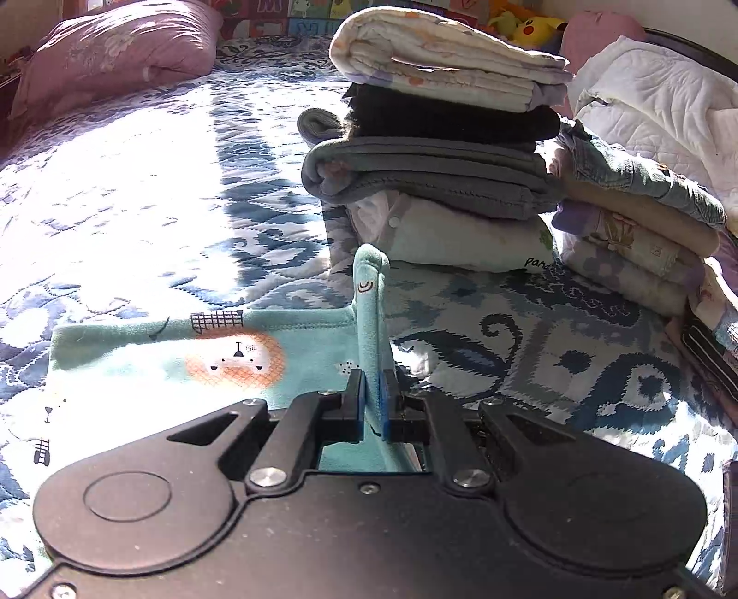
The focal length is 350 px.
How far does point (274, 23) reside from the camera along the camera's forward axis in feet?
3.494

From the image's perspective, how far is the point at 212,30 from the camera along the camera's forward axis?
852 millimetres

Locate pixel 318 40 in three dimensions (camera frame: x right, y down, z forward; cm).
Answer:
(-21.9, -108.1, 114.4)

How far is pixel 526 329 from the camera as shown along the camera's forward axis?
0.901ft

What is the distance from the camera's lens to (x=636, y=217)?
28.4cm

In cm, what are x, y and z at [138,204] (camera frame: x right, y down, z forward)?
(-26.5, -10.5, 31.7)

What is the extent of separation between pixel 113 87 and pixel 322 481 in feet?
3.663

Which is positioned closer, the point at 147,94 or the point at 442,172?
the point at 442,172

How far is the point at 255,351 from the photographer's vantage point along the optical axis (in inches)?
8.63

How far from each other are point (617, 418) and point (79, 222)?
583mm

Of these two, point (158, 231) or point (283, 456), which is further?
point (158, 231)

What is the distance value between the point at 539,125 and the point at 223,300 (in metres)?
0.333

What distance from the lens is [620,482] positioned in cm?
4.8

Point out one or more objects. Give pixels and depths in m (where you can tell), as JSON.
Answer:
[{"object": "mint-green printed garment", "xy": [152, 355], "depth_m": 0.200}, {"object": "blue patterned quilt", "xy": [531, 341], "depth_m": 0.266}, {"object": "pink pillow", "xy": [120, 51]}]

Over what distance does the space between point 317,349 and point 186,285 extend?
12.4cm

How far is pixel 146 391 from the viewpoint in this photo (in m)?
0.182

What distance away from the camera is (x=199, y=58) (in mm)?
737

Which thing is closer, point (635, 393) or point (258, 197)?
point (635, 393)
